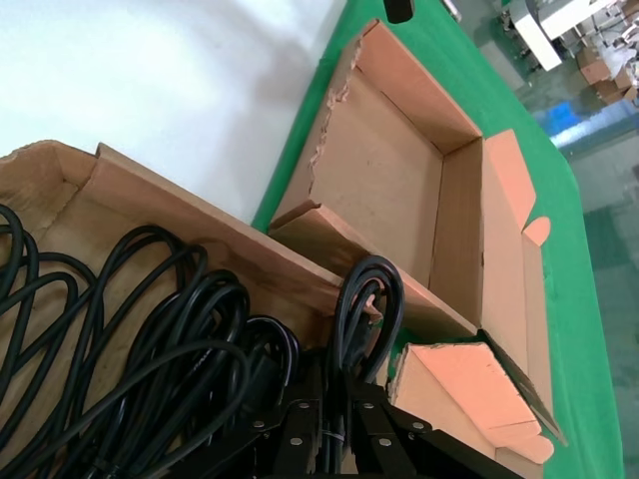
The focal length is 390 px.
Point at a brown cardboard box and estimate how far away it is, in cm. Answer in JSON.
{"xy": [593, 67], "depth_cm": 466.9}
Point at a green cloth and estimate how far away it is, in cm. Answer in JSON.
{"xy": [582, 384], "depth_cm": 48.9}
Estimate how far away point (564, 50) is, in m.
4.46
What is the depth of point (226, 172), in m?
0.28
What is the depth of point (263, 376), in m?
0.21
